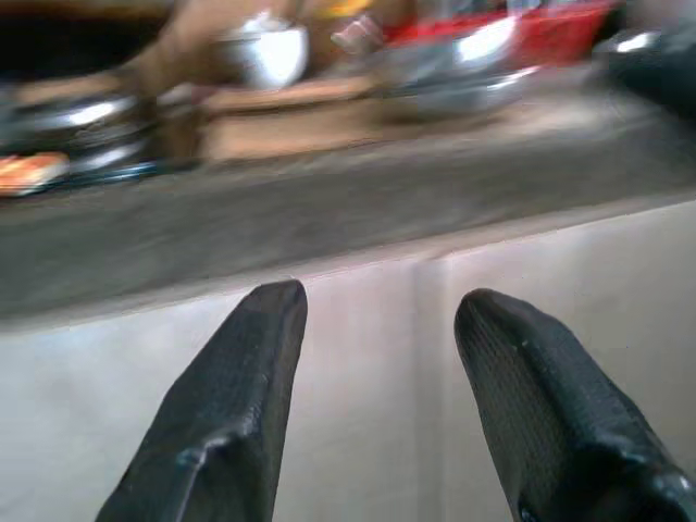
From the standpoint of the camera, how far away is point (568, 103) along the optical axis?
41.8 centimetres

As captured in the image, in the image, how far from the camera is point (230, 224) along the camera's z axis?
330 millimetres

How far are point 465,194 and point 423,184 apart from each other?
4.0 centimetres

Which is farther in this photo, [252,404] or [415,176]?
[415,176]

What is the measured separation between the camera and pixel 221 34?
0.76m

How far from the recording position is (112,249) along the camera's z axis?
1.053 ft

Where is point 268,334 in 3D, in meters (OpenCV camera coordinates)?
(-0.013, 0.012, 0.072)

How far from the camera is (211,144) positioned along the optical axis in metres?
0.40

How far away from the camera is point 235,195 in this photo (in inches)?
12.61

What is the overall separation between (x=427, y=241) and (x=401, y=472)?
30.7cm

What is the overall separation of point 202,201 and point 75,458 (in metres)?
0.29

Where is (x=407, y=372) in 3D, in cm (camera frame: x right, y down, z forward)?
(5.7, 11.2, 44.6)

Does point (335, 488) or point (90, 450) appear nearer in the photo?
point (90, 450)

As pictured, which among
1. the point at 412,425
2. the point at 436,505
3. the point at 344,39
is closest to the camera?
the point at 412,425

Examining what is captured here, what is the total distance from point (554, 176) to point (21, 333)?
0.45 meters

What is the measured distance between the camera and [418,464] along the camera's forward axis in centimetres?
52.3

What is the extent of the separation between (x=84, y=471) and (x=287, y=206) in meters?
0.34

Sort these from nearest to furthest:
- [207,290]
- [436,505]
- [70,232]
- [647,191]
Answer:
[70,232] → [207,290] → [647,191] → [436,505]

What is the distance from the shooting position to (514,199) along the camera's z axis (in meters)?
0.37

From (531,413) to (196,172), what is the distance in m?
0.32

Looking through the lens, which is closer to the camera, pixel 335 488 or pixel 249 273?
pixel 249 273

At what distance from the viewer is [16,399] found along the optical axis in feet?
1.22

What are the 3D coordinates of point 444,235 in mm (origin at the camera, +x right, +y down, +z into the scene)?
(80, -22, 376)
